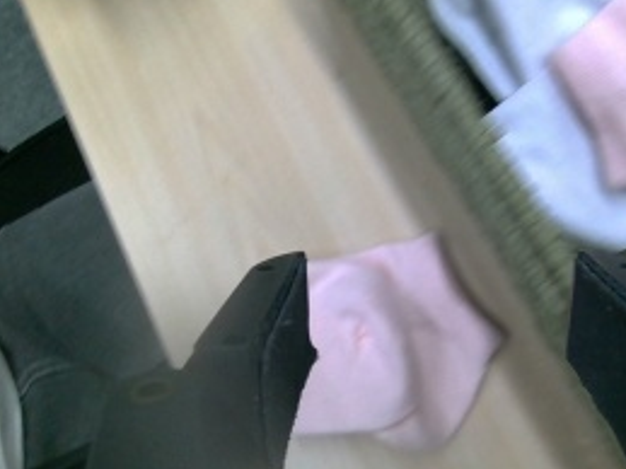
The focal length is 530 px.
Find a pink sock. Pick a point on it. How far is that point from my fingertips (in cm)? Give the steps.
Where the fingertips would meet: at (434, 288), depth: about 11.2 cm
Pink sock: at (390, 337), depth: about 25.2 cm
Forward = object depth - fingertip depth = 25.2 - 11.2 = 14.0 cm
Right of the fingertips: about -1.0 cm
Down from the fingertips: about 3.1 cm
Distance = sqrt(forward^2 + right^2 + down^2) = sqrt(14.0^2 + (-1.0)^2 + 3.1^2) = 14.4 cm
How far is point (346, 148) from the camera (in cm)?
26.7
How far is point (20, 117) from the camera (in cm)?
115.6
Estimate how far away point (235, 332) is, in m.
0.074
